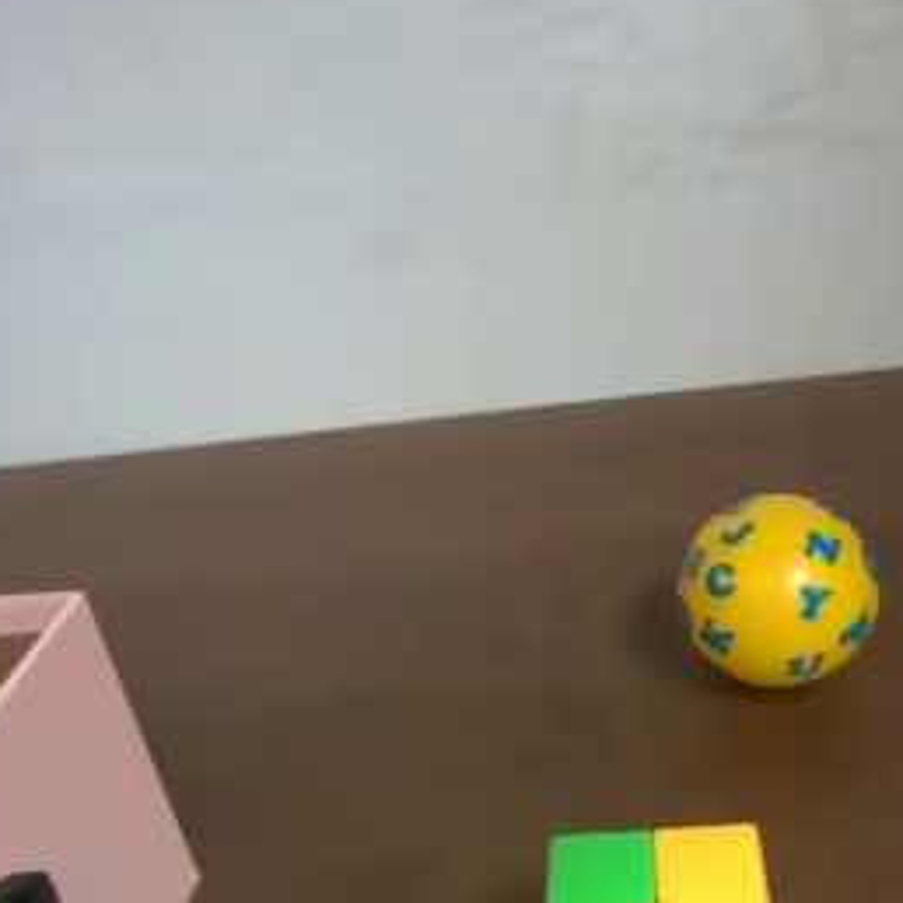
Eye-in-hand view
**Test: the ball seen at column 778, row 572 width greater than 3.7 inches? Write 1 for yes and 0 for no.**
0

